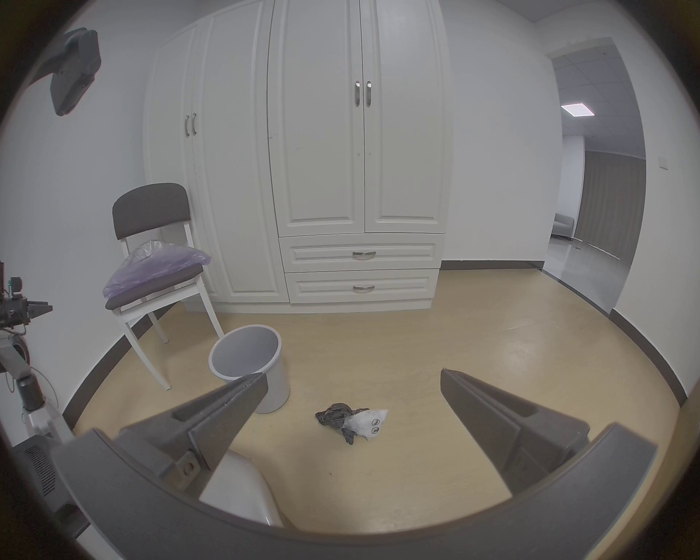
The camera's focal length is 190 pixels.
(1) Determine the distance from the spot at pixel [498, 191] to the spot at pixel [461, 297].
[1] 0.99 meters
[2] 7.09 meters
[3] 1.91 meters
[4] 3.67 meters
Solution: [1] 0.99 meters
(2) Determine the distance from the spot at pixel [296, 382] to the spot at pixel [502, 221].
[1] 3.47 meters
[2] 1.93 meters
Solution: [2] 1.93 meters
(3) Determine the distance from the spot at pixel [313, 148] to the spot at pixel [468, 369].
[1] 3.05 meters
[2] 1.11 meters
[3] 5.06 meters
[4] 1.84 meters
Solution: [2] 1.11 meters
(4) Please tell me whether the spot at pixel [502, 221] or the spot at pixel [468, 369] is farther from the camera.
[1] the spot at pixel [502, 221]
[2] the spot at pixel [468, 369]
Solution: [1] the spot at pixel [502, 221]
(5) Estimate how far from the lens the spot at pixel [328, 367] is.
[1] 0.72 meters
[2] 1.27 meters
Solution: [1] 0.72 meters
(6) Compare the depth of the spot at pixel [313, 148] and the spot at pixel [498, 191]; which is closer to the camera?
[1] the spot at pixel [498, 191]
[2] the spot at pixel [313, 148]
Solution: [2] the spot at pixel [313, 148]
(7) Determine whether the spot at pixel [461, 297] is positioned at a distance of less than 0.88 meters from the camera.
[1] No
[2] Yes
Solution: [1] No
